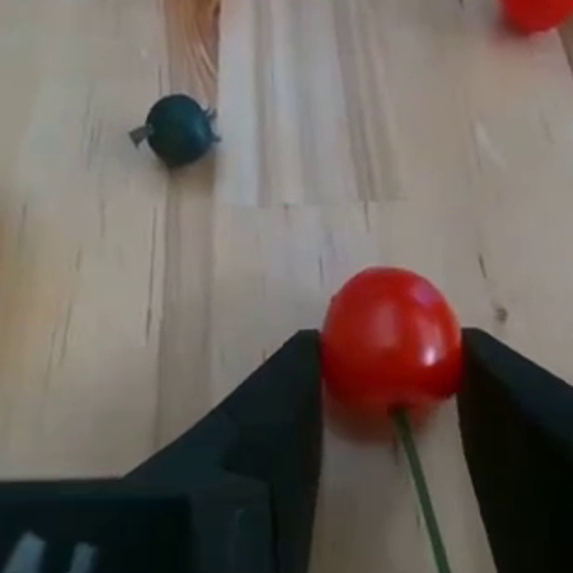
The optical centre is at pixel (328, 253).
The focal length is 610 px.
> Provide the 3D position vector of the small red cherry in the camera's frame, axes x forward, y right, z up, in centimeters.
(9.8, 0.8, -1.3)
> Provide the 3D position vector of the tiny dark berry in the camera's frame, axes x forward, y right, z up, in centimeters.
(12.7, -3.5, 2.7)
